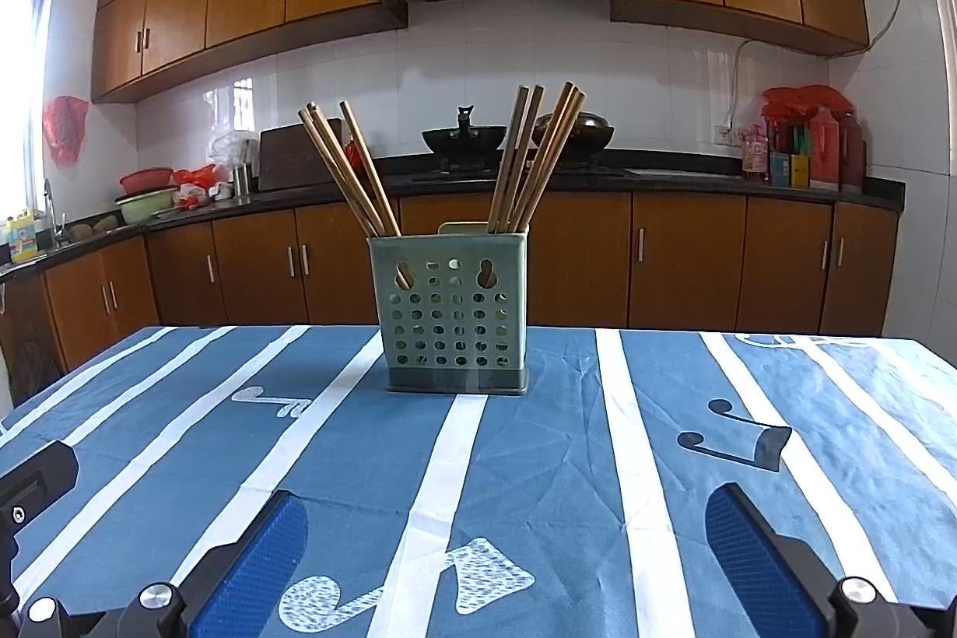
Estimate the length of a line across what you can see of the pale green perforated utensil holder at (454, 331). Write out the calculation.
Physical size ≈ 12.7 cm
Opposite edges: (378, 309), (525, 308)
Size in the image = √((525 − 378)² + (309 − 308)²) = 147 px
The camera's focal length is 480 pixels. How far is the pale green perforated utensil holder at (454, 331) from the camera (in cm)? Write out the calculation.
Depth = focal length × physical size ÷ size in the image = 480 × 12.7 ÷ 147 = 41.5 cm
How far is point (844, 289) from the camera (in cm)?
151.8
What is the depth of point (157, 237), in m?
1.523
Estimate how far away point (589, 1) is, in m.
1.649
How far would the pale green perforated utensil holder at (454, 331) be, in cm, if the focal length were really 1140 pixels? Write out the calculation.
Depth = focal length × physical size ÷ size in the image = 1140 × 12.7 ÷ 147 = 98.5 cm
